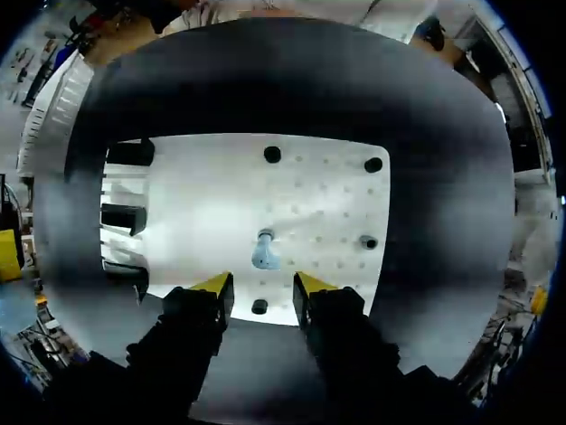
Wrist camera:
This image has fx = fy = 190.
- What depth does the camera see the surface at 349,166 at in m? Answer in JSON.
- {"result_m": 0.143}
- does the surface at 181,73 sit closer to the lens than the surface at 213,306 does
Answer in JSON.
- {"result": false}
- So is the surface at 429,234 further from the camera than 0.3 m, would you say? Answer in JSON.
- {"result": false}
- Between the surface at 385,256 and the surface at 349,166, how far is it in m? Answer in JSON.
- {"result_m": 0.085}
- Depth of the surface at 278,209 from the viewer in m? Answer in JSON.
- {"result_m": 0.145}
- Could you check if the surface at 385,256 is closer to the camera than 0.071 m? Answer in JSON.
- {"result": false}
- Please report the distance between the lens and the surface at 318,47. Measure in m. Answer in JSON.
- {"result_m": 0.147}
